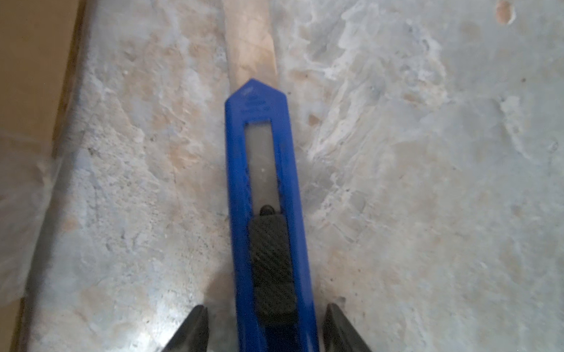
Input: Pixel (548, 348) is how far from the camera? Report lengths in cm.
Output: 11 cm
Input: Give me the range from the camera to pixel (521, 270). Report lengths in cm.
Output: 11 cm
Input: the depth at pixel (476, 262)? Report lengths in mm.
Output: 105 mm
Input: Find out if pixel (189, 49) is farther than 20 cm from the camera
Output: no
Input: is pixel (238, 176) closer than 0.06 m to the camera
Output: no
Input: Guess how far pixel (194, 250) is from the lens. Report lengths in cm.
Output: 9 cm
